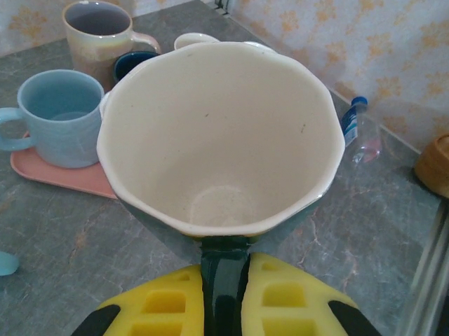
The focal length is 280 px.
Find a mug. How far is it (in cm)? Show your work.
Location: (58, 101)
Edges: (46, 161), (54, 70)
Size in pixels = √((54 - 46)² + (161 - 70)²) = 91 px
Real size ≈ 11.4 cm
Depth = focal length · real size / size in pixels = 280 · 11.4 / 91 = 35.1 cm
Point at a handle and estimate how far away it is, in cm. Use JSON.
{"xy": [12, 146], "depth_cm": 33.5}
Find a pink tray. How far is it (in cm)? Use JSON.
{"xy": [89, 180], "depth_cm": 35.9}
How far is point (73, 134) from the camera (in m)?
0.317
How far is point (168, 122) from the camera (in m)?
0.126
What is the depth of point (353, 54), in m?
0.624
